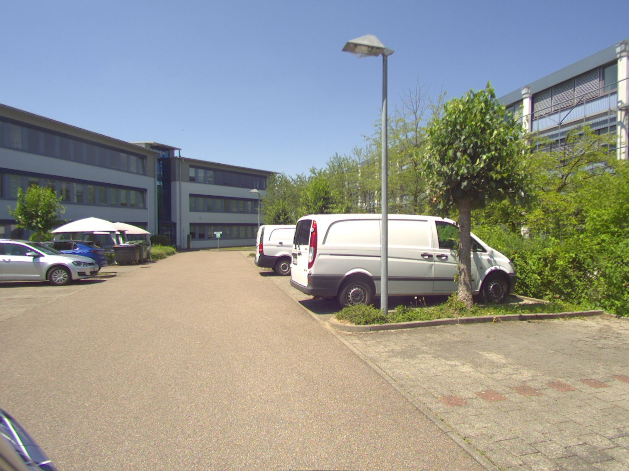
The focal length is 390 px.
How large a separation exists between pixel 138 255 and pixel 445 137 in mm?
20565

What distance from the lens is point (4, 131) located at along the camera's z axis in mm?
25712

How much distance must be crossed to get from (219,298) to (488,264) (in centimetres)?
611

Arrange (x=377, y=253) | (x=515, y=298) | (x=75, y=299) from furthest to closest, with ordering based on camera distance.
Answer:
1. (x=75, y=299)
2. (x=515, y=298)
3. (x=377, y=253)

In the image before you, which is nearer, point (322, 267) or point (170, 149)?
point (322, 267)

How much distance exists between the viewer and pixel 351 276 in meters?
7.56

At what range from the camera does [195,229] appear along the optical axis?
149 feet

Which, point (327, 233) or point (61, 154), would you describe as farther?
point (61, 154)

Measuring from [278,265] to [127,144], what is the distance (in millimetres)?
28661

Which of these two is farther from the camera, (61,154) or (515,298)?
(61,154)

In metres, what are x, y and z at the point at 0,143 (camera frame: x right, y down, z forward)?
(-19.95, -5.71, 25.34)

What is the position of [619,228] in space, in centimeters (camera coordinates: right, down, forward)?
(657, -14, 832)

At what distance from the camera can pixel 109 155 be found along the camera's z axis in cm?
3493

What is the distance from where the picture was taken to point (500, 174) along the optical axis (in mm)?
6057

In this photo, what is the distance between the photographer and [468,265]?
6.79m

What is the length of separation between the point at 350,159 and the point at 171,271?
875 inches

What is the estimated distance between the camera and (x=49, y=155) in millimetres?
28749

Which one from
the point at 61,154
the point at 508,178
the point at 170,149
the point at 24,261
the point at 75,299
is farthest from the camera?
the point at 170,149

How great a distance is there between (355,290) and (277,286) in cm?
443

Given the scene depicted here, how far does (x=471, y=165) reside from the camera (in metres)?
6.15

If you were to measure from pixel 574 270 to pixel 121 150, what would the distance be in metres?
37.0

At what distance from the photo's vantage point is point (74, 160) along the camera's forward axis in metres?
30.7

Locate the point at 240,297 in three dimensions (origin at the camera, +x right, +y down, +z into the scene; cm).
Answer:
(-176, 144, 942)
